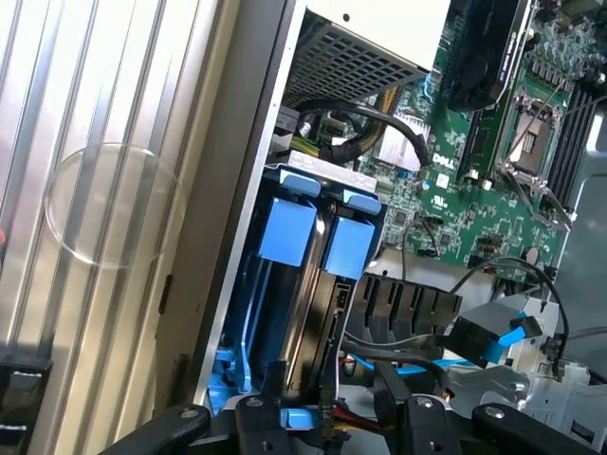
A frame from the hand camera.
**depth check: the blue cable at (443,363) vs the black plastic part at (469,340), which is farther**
the blue cable

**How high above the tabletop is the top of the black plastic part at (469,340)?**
approximately 0.212 m

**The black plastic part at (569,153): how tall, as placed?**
approximately 0.026 m

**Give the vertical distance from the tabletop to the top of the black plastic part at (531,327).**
approximately 0.133 m

